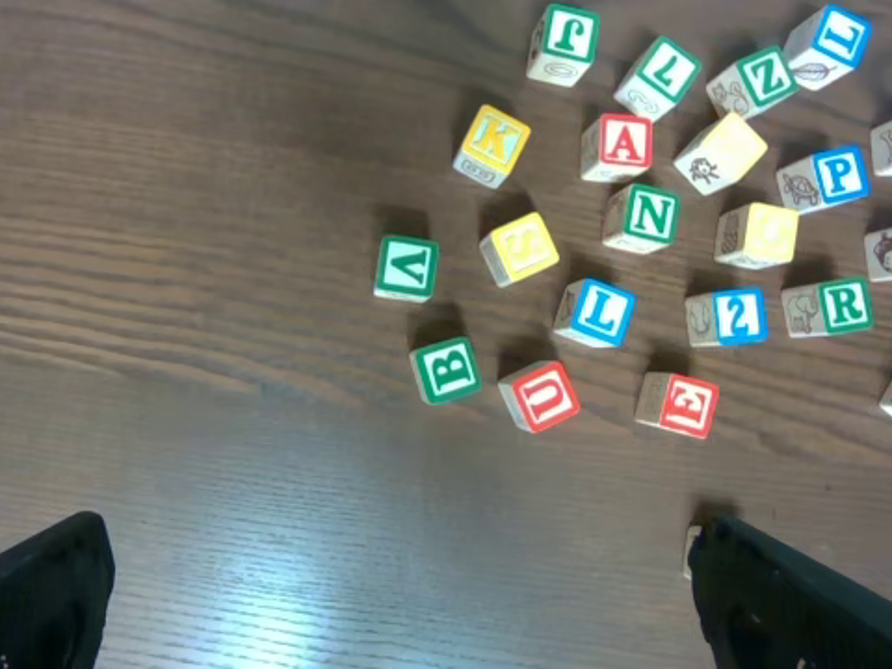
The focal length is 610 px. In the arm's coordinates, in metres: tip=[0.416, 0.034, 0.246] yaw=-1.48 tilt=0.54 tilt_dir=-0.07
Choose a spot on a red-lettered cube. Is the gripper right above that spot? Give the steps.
Red-lettered cube: at (537, 393)
Spot straight below the gripper: (352, 427)
Error right in the picture ≈ 0.097 m
Error up in the picture ≈ 0.021 m
Picture right, in the arm's axes = (cos(yaw), sin(yaw)) = (cos(-1.48), sin(-1.48)) = (0.091, -0.996)
Picture up, in the arm's axes = (-sin(yaw), cos(yaw)) = (0.996, 0.091)
Move = error right × picture right + error up × picture up = 0.097 × (0.091, -0.996) + 0.021 × (0.996, 0.091) = (0.030, -0.095) m
New position = tip + move = (0.416, 0.034) + (0.030, -0.095) = (0.446, -0.061) m
Length of the move = √(0.030² + (-0.095)²) = 0.100 m
Lined up (within 0.02 m)? 0.100 ≥ 0.02, so no
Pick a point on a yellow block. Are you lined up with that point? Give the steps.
Yellow block: at (770, 242)
Spot straight below the gripper: (352, 427)
Error right in the picture ≈ 0.233 m
Error up in the picture ≈ 0.106 m
Picture right, in the arm's axes = (cos(yaw), sin(yaw)) = (cos(-1.48), sin(-1.48)) = (0.091, -0.996)
Picture up, in the arm's axes = (-sin(yaw), cos(yaw)) = (0.996, 0.091)
Move = error right × picture right + error up × picture up = 0.233 × (0.091, -0.996) + 0.106 × (0.996, 0.091) = (0.127, -0.222) m
New position = tip + move = (0.416, 0.034) + (0.127, -0.222) = (0.543, -0.188) m
Length of the move = √(0.127² + (-0.222)²) = 0.256 m
Lined up (within 0.02 m)? 0.256 ≥ 0.02, so no
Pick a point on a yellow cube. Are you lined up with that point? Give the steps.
Yellow cube: at (517, 248)
Spot straight below the gripper: (352, 427)
Error right in the picture ≈ 0.086 m
Error up in the picture ≈ 0.099 m
Picture right, in the arm's axes = (cos(yaw), sin(yaw)) = (cos(-1.48), sin(-1.48)) = (0.091, -0.996)
Picture up, in the arm's axes = (-sin(yaw), cos(yaw)) = (0.996, 0.091)
Move = error right × picture right + error up × picture up = 0.086 × (0.091, -0.996) + 0.099 × (0.996, 0.091) = (0.106, -0.077) m
New position = tip + move = (0.416, 0.034) + (0.106, -0.077) = (0.522, -0.043) m
Length of the move = √(0.106² + (-0.077)²) = 0.131 m
Lined up (within 0.02 m)? 0.131 ≥ 0.02, so no
